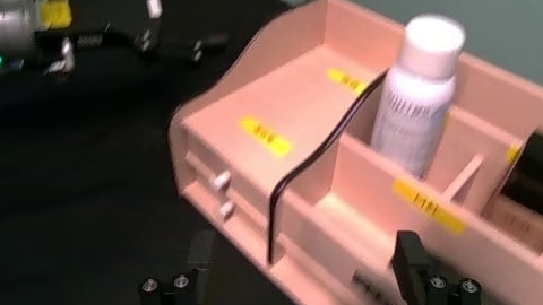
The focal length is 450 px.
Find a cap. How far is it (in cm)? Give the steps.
Position in the image: (432, 43)
Endpoints: (405, 37), (458, 55)
Apparent size = sqrt((458 - 405)^2 + (55 - 37)^2) = 56 px
Physical size: about 3.2 cm
Distance from the camera = focal length * physical size / apparent size = 450 * 3.2 / 56 = 25.7 cm
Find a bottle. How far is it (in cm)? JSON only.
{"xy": [417, 92], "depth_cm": 27.0}
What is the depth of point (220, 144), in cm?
33.3
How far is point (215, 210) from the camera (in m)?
0.36
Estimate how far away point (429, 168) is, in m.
0.35
